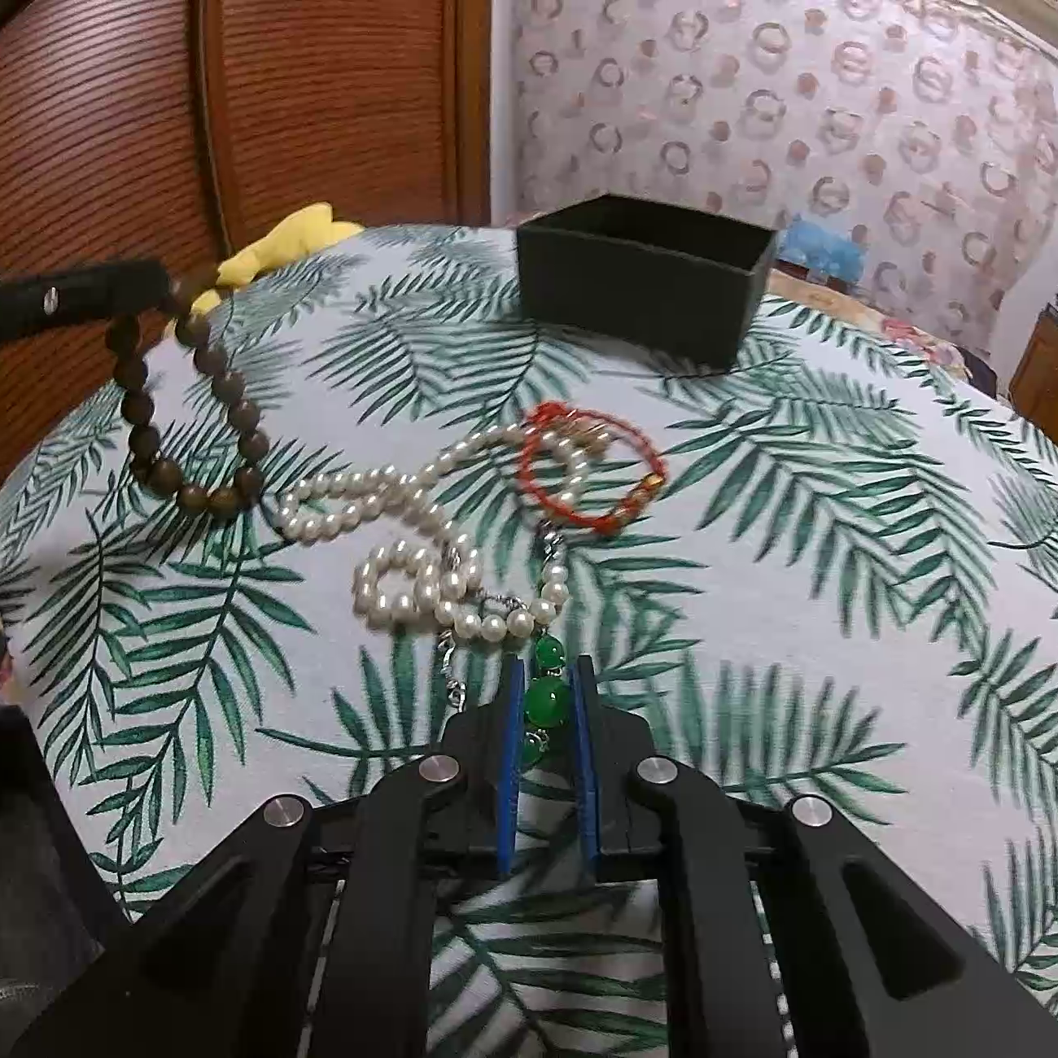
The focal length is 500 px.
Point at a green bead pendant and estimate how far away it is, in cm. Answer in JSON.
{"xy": [547, 692], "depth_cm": 12.1}
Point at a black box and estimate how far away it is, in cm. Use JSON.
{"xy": [664, 277], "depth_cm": 21.5}
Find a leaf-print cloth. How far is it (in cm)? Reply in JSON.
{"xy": [863, 601], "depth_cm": 15.0}
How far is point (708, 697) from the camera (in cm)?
13.2
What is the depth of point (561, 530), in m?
0.17
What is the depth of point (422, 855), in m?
0.06
